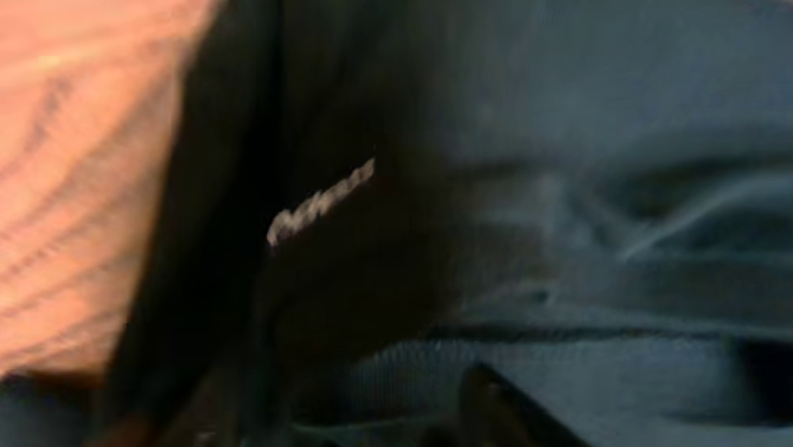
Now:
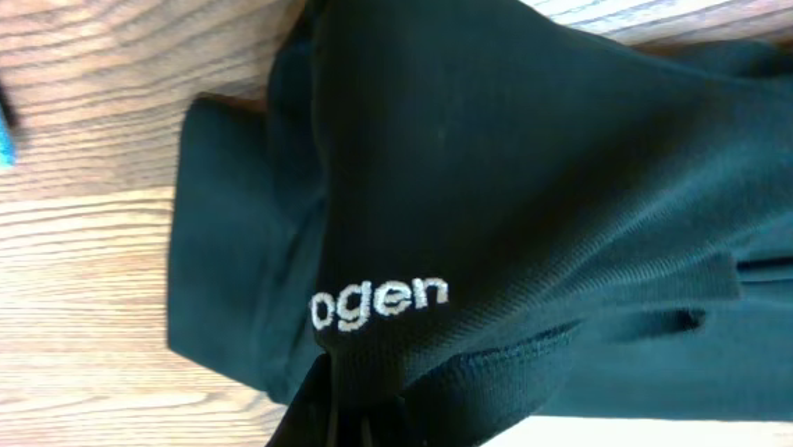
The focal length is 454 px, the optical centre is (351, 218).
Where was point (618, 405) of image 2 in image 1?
out of view
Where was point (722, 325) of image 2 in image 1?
out of view
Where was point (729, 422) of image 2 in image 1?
out of view
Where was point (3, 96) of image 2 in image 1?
out of view
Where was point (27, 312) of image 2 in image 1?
out of view
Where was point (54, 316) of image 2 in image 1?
out of view
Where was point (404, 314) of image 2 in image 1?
moved
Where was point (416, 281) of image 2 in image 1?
moved
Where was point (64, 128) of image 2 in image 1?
out of view
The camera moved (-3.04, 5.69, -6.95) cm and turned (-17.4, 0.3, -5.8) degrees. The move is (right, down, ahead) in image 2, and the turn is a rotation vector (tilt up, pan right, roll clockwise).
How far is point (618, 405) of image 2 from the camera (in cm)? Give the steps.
In image 1: out of view, so can't triangulate
Estimated depth ~ 28.6 cm
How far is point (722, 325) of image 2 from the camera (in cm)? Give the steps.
In image 1: out of view, so can't triangulate
Estimated depth ~ 24.5 cm
